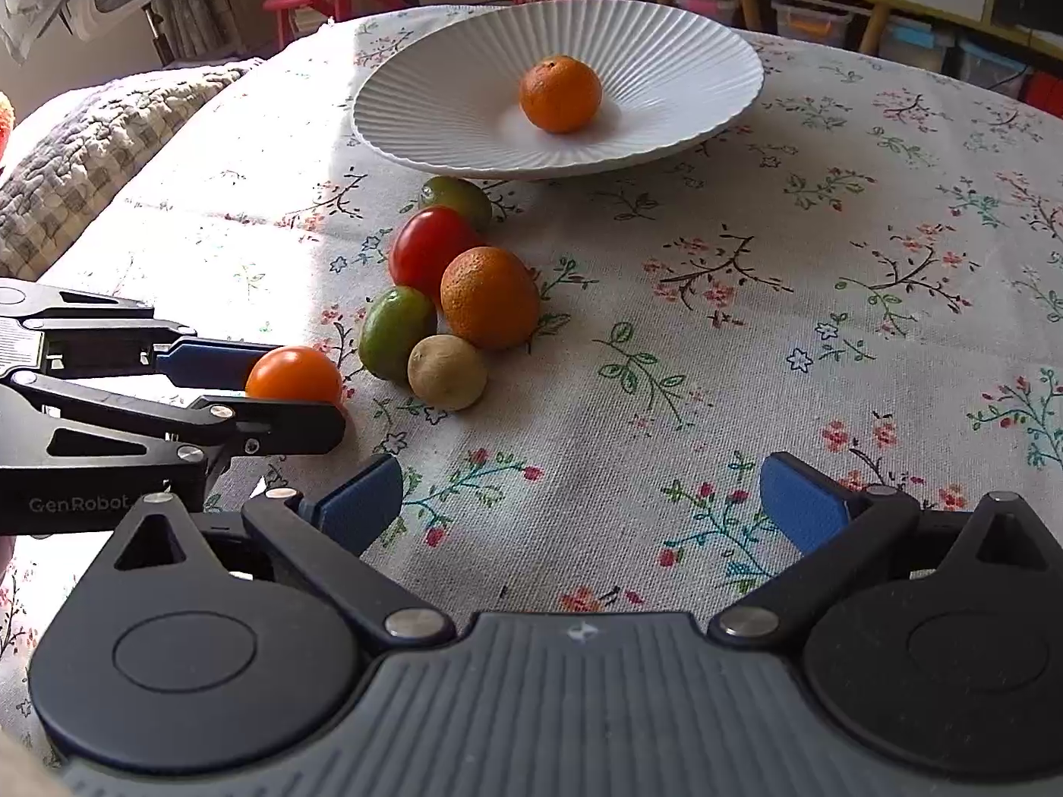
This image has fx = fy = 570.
(1) Seen from the camera, does the orange at <490, 298> have to move closer or farther to get over to the white ribbed plate at <440, 109>?
Solution: farther
(2) quick one: in the image, would the white ribbed plate at <440, 109> go down or up to get to the orange at <490, 298>?
Solution: down
(3) I need to know whether the orange at <490, 298> is too wide for fingers that open to 70 mm. Is it? Yes or no?
Solution: no
